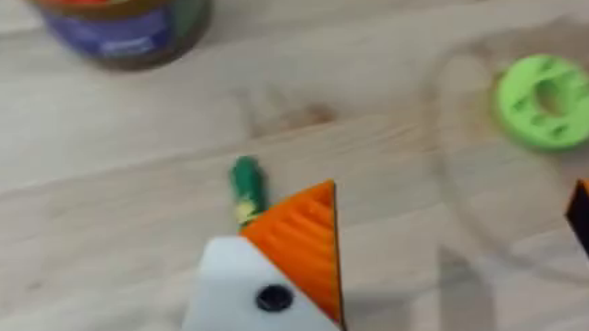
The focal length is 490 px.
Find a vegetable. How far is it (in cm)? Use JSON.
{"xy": [244, 189], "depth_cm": 36.4}
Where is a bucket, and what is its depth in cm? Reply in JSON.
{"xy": [114, 33], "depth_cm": 34.4}
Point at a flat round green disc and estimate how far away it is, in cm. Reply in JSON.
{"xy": [548, 101], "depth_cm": 44.4}
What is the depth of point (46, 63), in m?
0.398
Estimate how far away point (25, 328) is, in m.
0.340
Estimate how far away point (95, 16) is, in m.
0.324
